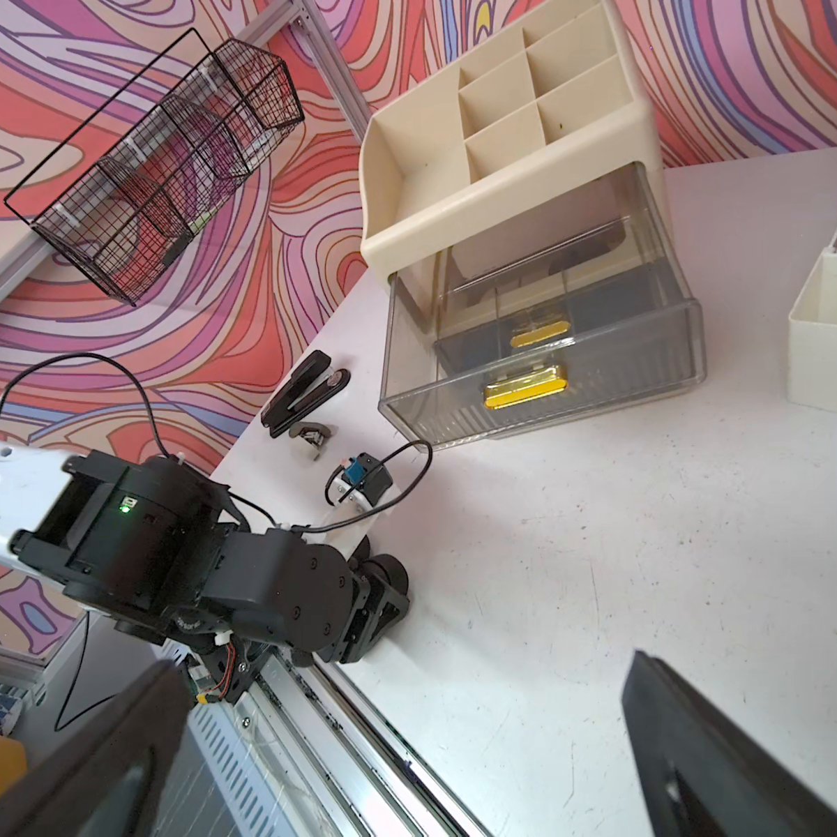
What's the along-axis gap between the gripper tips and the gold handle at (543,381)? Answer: Ignoring sideways offset, the gold handle at (543,381) is ahead of the fingertips along the gripper's pointing direction by 19.2 centimeters.
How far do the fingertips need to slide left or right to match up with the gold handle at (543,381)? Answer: For the fingers to line up with the gold handle at (543,381), the hand should shift 7.5 centimeters right.
